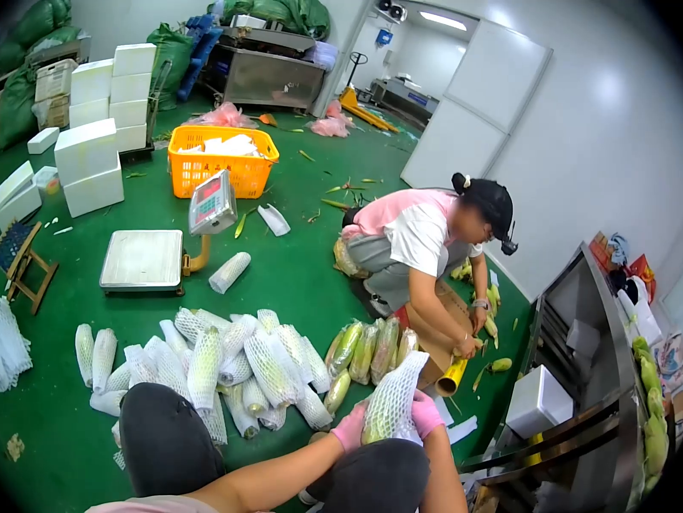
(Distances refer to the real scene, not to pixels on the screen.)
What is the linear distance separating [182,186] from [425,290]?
1.27 metres

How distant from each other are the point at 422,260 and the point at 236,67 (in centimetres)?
258.4

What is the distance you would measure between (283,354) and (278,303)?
302 millimetres

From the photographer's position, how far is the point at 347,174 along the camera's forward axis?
224.4 centimetres

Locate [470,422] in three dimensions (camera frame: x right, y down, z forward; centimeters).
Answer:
(58.2, 72.9, 88.7)

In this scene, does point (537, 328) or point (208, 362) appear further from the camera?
point (537, 328)

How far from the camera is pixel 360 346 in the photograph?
0.83m

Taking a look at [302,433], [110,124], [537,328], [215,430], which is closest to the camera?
[215,430]

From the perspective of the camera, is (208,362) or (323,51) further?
(323,51)

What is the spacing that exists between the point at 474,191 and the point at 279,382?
87.5 centimetres

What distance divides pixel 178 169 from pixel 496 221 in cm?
141.7

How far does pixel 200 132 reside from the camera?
52.05 inches

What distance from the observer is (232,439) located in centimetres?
59.7

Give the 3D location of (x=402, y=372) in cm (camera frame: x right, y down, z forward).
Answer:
(12.8, 23.8, 49.5)

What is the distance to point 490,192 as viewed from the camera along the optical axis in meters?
0.79

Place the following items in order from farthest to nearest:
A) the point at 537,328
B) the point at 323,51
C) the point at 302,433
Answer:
1. the point at 323,51
2. the point at 537,328
3. the point at 302,433

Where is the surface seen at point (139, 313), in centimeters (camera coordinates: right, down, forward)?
(-73.0, 21.4, 72.8)

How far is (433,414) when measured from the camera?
0.46 metres

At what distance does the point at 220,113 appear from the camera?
1.95 meters

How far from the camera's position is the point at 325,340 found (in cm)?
94.6

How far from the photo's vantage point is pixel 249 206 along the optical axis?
138.6 centimetres

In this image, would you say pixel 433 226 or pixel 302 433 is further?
pixel 433 226

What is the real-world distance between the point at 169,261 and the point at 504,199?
3.973ft
